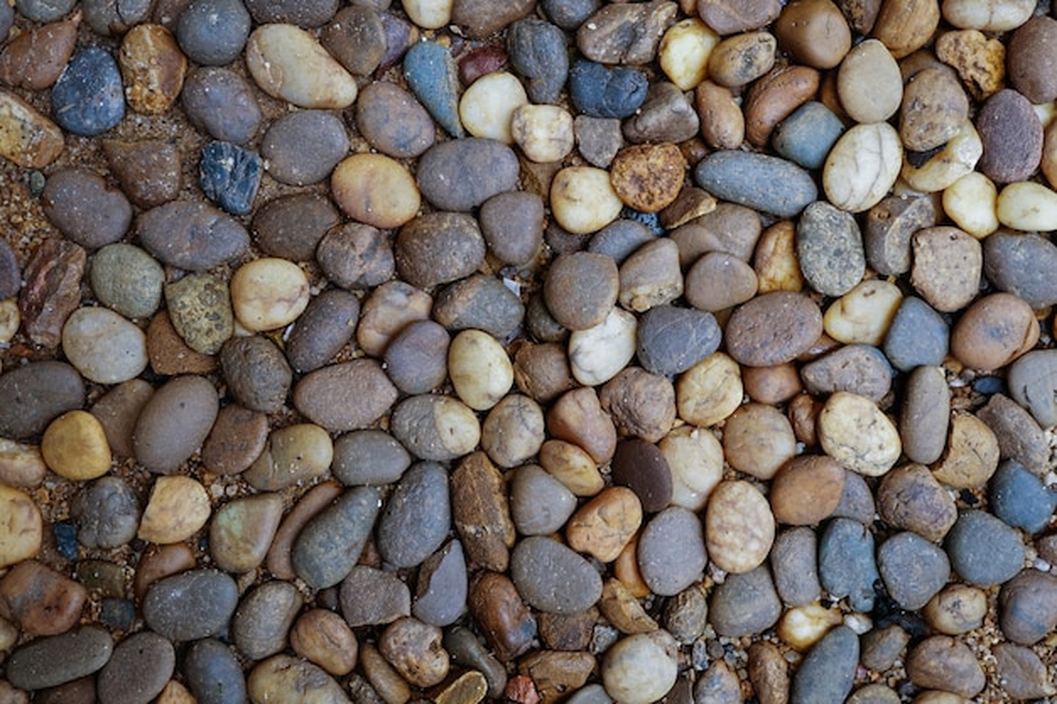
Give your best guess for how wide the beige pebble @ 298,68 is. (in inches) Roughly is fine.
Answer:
1 inch
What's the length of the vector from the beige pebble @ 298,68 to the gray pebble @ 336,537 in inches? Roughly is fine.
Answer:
6 inches
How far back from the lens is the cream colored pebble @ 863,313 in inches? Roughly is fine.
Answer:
23 inches
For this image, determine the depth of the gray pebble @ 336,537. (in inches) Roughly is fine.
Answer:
22 inches
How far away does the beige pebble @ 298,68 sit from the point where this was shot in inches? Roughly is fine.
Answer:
22 inches
